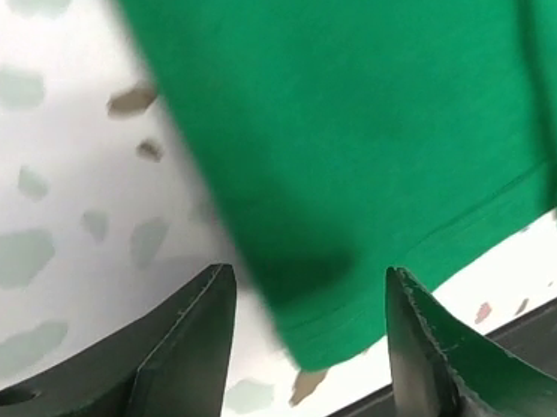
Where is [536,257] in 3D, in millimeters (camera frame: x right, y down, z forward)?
(98, 19, 213)

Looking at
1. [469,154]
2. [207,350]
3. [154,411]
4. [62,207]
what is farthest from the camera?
[469,154]

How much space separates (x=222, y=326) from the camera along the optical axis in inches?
5.08

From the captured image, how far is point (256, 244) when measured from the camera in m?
0.158

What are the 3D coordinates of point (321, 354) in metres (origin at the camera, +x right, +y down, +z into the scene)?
(0.014, 0.046, 0.186)

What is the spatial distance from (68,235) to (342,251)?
0.239ft

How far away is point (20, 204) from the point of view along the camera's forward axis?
0.132m

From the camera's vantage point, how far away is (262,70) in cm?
13.5

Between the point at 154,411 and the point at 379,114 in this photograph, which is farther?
the point at 379,114

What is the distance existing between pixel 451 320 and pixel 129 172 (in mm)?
79

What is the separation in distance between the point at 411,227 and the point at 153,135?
82 mm

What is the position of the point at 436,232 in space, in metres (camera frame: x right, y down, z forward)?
(0.049, 0.007, 0.179)

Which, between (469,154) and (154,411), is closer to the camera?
(154,411)

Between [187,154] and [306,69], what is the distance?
35 mm

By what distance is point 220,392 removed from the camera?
0.129 m

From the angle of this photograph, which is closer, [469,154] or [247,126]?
[247,126]

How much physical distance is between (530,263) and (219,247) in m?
0.124

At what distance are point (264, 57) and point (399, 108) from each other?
0.137 feet

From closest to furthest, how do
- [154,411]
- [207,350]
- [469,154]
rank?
[154,411] → [207,350] → [469,154]

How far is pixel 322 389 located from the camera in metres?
0.199

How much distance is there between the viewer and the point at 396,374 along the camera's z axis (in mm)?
118

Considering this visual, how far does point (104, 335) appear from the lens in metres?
0.156

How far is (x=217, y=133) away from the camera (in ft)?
0.456
